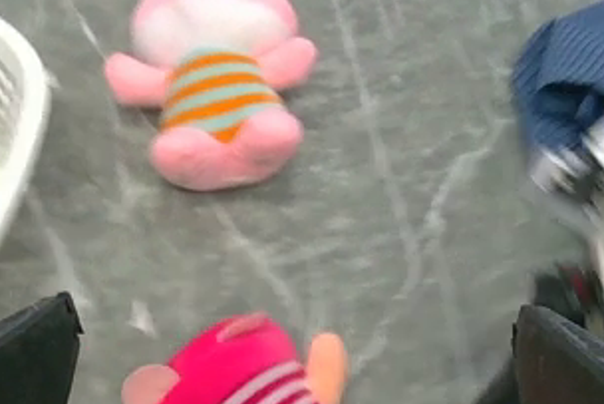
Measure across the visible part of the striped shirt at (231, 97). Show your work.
True size ≈ 7.0 cm
Edges: (168, 85), (270, 105)
Size in pixels = √((270 − 168)² + (105 − 85)²) = 104 px
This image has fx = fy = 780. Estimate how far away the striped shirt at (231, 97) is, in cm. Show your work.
Distance from the camera = focal length × true size / size in pixels = 780 × 7.0 / 104 = 52.5 cm
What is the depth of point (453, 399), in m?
0.502
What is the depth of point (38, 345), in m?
0.130
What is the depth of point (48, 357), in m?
0.135
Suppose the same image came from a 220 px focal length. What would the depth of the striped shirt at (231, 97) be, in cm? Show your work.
Distance from the camera = focal length × true size / size in pixels = 220 × 7.0 / 104 = 14.8 cm
